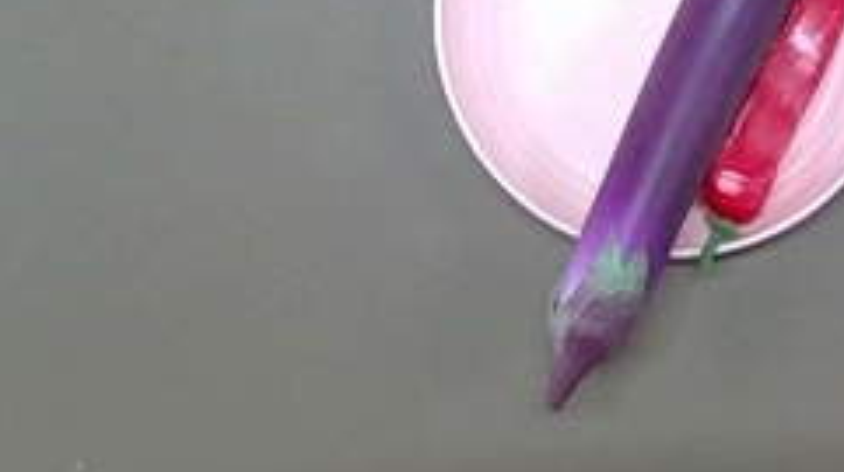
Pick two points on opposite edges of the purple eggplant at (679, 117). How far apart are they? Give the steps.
Actual span ≈ 3.7 cm
Edge pixels: (637, 97), (722, 139)
Span in pixels = √((722 − 637)² + (139 − 97)²) = 95 px
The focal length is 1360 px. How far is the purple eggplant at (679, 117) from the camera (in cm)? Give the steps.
Distance = focal length × actual span / span in pixels = 1360 × 3.7 / 95 = 53.0 cm
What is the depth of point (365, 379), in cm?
60.4
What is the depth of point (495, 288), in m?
0.596
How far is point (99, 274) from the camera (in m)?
0.605
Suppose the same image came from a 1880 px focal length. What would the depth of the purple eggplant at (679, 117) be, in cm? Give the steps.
Distance = focal length × actual span / span in pixels = 1880 × 3.7 / 95 = 73.2 cm
